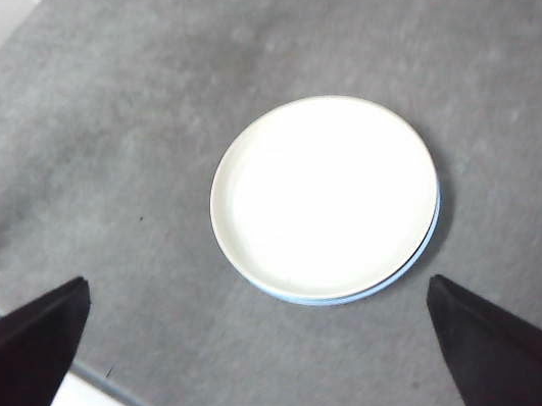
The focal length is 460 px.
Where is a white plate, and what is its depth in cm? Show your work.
Location: (326, 197)
Opposite edges: (214, 231), (434, 169)
Size in pixels = sqrt((434 - 214)^2 + (231 - 169)^2) = 229 px
Real size: about 20.5 cm
Distance = focal length * real size / size in pixels = 460 * 20.5 / 229 = 41.2 cm
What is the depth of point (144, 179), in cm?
53.0
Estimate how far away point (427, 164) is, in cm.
39.9
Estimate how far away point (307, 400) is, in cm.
35.8
